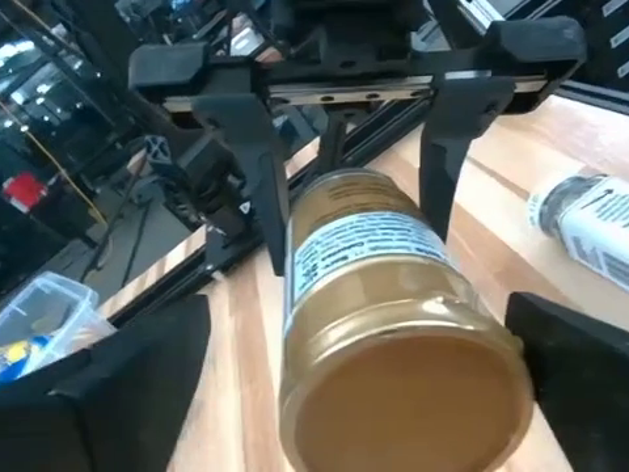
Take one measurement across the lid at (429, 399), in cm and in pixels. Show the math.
Actual span ≈ 4.9 cm
Opposite edges: (305, 399), (531, 399)
Apparent span = 531 - 305 = 226 px
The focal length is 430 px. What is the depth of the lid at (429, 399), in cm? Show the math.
Depth = focal length · actual span / apparent span = 430 · 4.9 / 226 = 9.3 cm
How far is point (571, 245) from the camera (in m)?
0.262
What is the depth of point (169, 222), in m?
3.749
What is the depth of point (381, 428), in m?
0.093
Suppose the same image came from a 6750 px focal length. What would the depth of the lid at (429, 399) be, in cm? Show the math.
Depth = focal length · actual span / apparent span = 6750 · 4.9 / 226 = 146.3 cm
